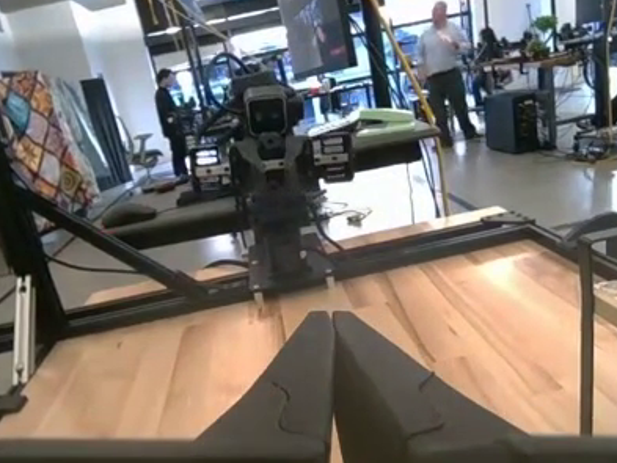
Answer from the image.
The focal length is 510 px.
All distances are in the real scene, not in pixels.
- What distance is there between the point at (x=504, y=127) and the point at (x=482, y=90)?
- About 0.5 m
- Next: the point at (x=123, y=154) or the point at (x=592, y=88), which is closer to the camera?
- The point at (x=592, y=88)
- How much is the distance from the point at (x=462, y=65) to the point at (x=467, y=2)?
- About 0.7 m
